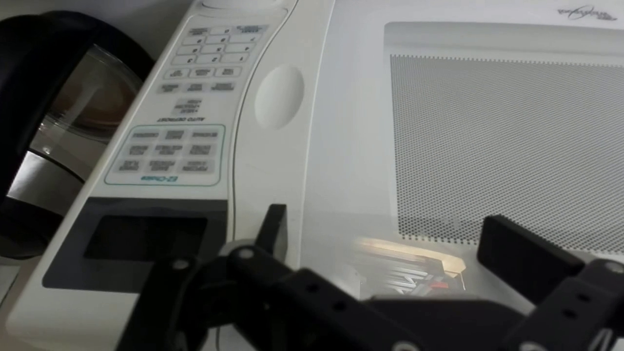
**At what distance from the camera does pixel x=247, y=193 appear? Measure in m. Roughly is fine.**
Somewhere near 0.18m.

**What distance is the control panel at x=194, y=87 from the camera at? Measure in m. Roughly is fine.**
I'd say 0.24m.

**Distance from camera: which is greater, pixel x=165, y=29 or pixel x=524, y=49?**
That's pixel x=165, y=29.

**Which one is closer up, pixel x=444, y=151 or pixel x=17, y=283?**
The nearer one is pixel x=444, y=151.

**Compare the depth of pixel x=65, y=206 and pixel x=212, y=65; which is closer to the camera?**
Pixel x=212, y=65 is the nearer one.

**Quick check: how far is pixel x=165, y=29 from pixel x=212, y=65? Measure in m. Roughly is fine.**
roughly 0.17m

